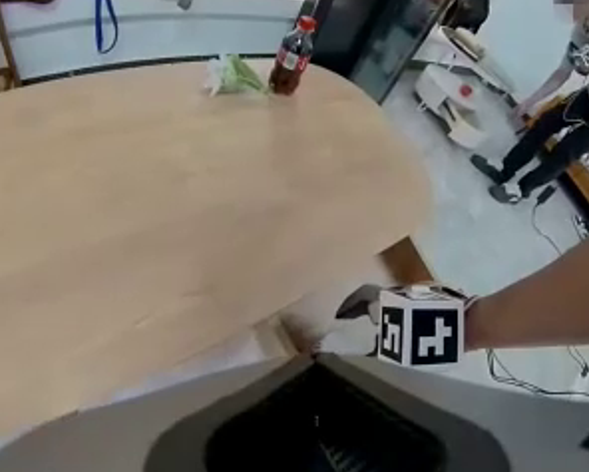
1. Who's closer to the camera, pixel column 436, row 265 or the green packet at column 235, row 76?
The green packet at column 235, row 76.
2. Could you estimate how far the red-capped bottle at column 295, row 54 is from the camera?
49 centimetres.
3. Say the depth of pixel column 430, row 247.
120 centimetres.
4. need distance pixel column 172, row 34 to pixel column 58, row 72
44 centimetres.
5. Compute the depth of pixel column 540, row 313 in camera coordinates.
24 centimetres.
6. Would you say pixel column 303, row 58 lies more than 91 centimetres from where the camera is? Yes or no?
No.
